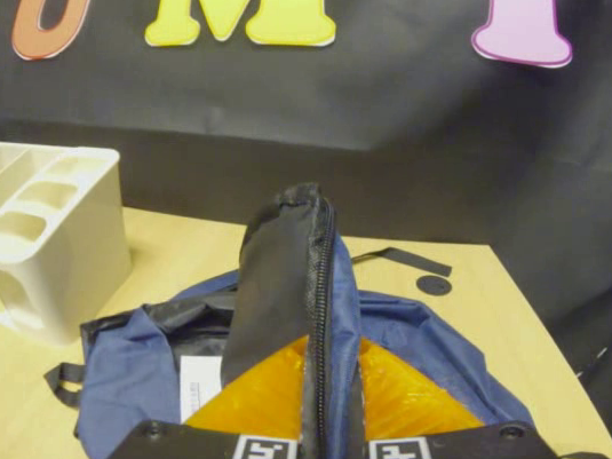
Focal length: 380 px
The photo places the blue schoolbag at (140,366) at a depth of 12.5 in.
The distance between the lens and the bookshelf at (48,240) is 11.9 in.
Of the black strap at (403,258) and pixel (336,458), the one with the larger depth is the black strap at (403,258).
The actual distance between the bookshelf at (48,240) and pixel (469,87) is close to 23.0 in.
